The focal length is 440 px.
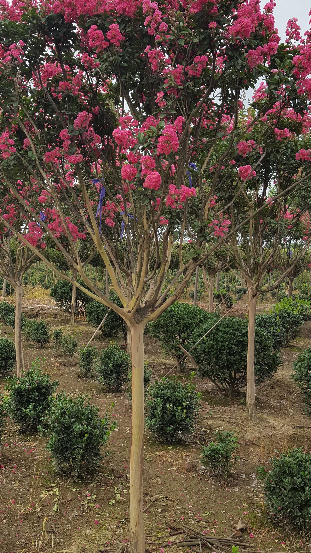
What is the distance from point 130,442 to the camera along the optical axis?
7136mm

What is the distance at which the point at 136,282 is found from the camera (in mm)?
4215

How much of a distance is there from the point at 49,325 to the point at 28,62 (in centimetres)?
1403

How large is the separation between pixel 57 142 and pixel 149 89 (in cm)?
118

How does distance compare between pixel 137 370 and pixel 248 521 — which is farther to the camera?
pixel 248 521

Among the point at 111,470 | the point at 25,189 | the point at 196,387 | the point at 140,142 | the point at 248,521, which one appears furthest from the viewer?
the point at 196,387

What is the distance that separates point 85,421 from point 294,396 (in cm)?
564

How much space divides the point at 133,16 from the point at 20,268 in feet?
20.1

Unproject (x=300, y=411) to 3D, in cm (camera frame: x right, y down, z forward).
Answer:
(287, 265, 891)

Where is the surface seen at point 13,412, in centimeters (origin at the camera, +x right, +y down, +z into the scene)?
(-229, 218, 720)

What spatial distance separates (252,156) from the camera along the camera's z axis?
558 cm

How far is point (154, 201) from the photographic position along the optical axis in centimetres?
373

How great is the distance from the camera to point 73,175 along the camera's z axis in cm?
607

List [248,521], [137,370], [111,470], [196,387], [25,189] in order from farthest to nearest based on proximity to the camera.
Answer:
[196,387] → [25,189] → [111,470] → [248,521] → [137,370]

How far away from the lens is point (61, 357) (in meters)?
12.6

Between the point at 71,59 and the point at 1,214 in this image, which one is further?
the point at 1,214

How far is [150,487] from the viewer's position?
568 centimetres

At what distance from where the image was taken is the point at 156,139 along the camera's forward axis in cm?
340

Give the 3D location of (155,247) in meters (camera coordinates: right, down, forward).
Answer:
(-0.01, -0.31, 4.58)

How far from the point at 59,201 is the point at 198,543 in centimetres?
395

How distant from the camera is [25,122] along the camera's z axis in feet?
16.2

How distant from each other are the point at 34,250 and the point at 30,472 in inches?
130

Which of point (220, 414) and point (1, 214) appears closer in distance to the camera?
point (1, 214)
